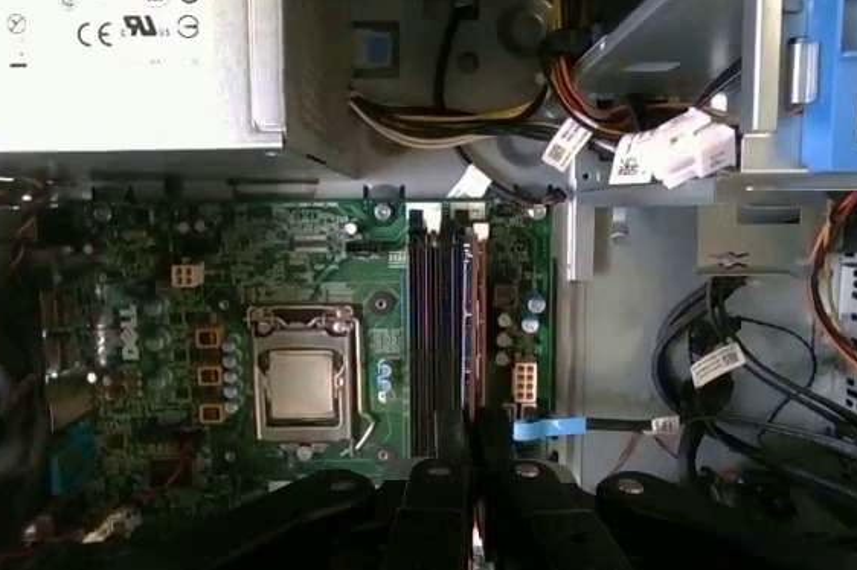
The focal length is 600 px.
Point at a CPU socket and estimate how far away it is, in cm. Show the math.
Position in the image: (307, 346)
Endpoints: (302, 306), (309, 443)
Apparent span = sqrt((309 - 302)^2 + (443 - 306)^2) = 137 px
True span: about 6.7 cm
Depth = focal length * true span / apparent span = 600 * 6.7 / 137 = 29.3 cm
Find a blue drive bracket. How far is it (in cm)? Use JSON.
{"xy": [856, 127], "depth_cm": 12.8}
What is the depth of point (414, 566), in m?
0.083
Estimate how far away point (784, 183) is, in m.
0.150
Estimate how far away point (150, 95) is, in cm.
13.8
